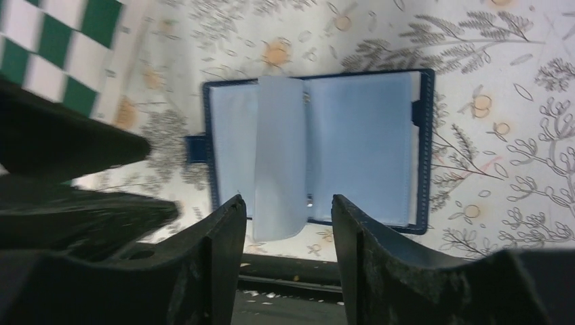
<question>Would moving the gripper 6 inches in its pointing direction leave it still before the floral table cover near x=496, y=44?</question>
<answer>no</answer>
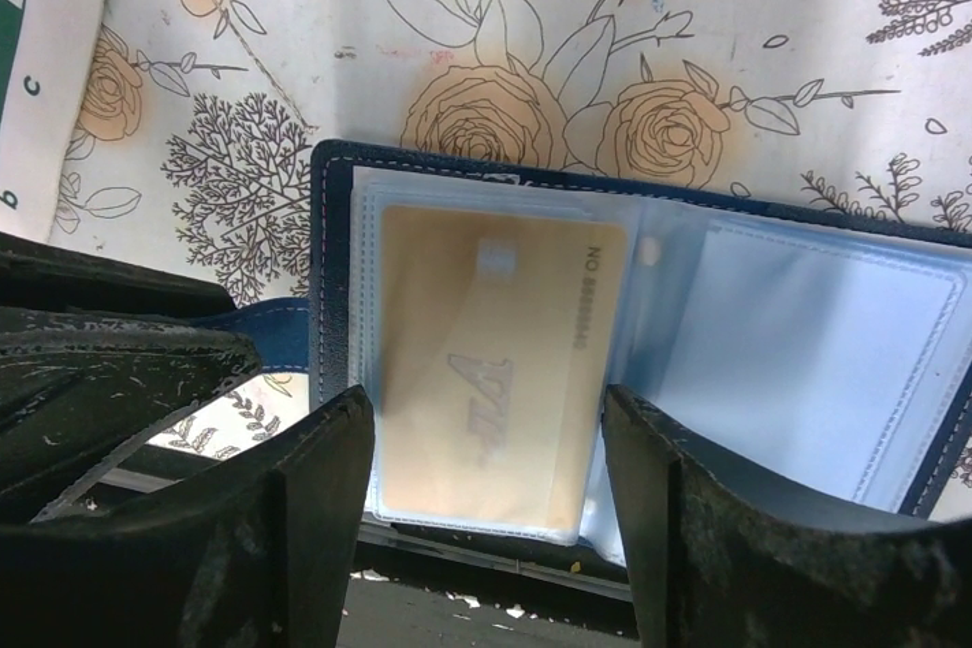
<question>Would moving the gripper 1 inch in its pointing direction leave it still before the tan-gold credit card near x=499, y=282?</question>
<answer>no</answer>
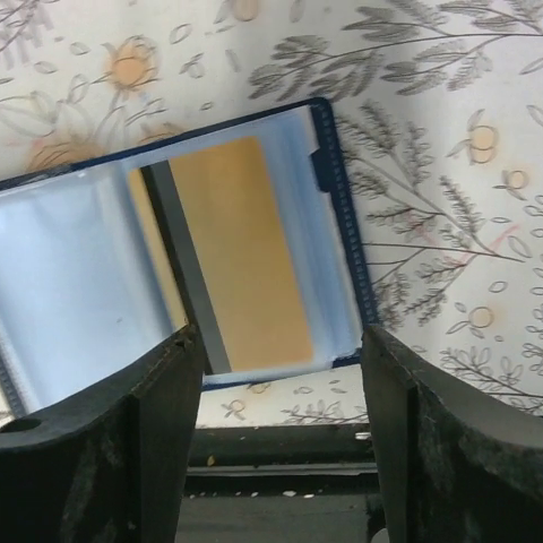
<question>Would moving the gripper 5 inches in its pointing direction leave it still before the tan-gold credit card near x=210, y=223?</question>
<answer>no</answer>
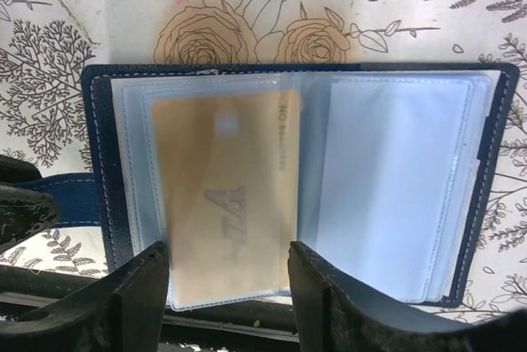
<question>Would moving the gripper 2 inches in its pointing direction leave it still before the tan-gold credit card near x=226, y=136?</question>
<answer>no</answer>
